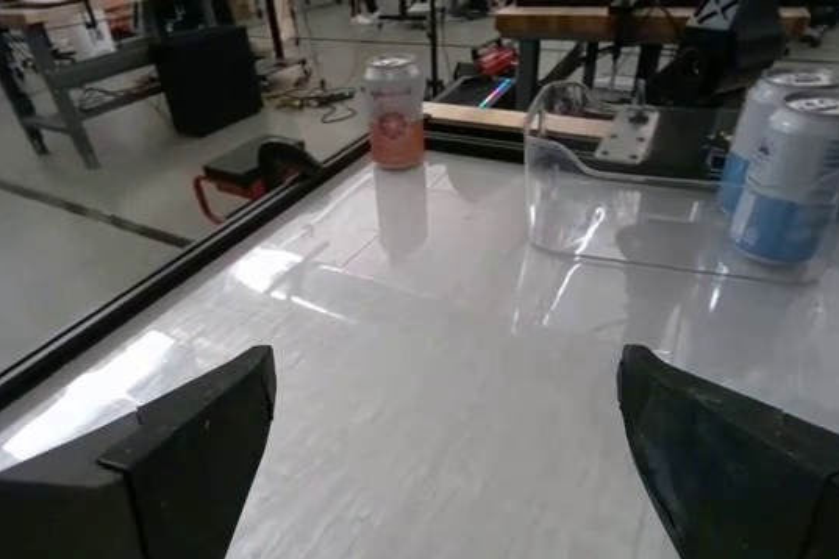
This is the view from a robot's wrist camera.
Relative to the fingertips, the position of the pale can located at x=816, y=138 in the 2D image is higher.
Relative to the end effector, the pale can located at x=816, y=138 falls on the right.
